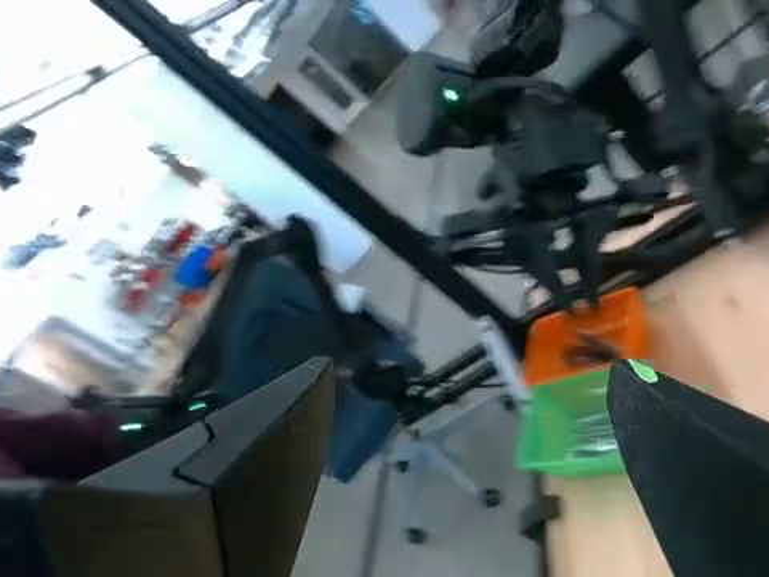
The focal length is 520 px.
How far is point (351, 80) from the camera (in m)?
4.830
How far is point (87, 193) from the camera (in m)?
4.404
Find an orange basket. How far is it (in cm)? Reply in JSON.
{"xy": [617, 322], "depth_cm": 65.1}
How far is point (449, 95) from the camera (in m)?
0.404
